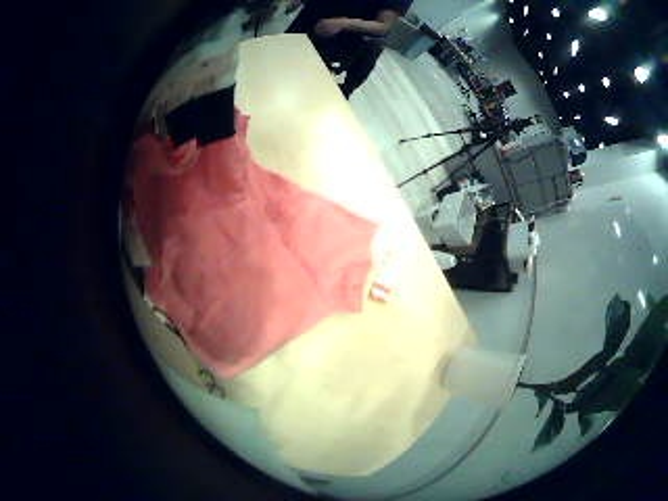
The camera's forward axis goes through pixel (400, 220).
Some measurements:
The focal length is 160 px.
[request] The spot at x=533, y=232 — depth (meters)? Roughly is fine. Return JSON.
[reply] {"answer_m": 0.9}
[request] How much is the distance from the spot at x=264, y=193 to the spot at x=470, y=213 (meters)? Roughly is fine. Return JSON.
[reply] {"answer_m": 1.5}
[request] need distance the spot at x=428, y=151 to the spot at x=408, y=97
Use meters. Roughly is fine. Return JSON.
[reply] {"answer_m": 0.9}
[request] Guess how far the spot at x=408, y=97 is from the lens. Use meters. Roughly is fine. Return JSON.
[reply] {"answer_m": 1.8}
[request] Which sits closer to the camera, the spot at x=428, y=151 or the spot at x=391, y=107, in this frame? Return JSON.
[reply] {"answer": "spot at x=391, y=107"}
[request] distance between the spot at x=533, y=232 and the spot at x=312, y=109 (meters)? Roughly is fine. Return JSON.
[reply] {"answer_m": 1.3}
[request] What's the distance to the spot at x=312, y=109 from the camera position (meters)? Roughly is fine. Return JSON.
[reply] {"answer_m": 0.2}
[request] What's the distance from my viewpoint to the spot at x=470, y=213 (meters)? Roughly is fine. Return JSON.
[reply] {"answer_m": 1.4}
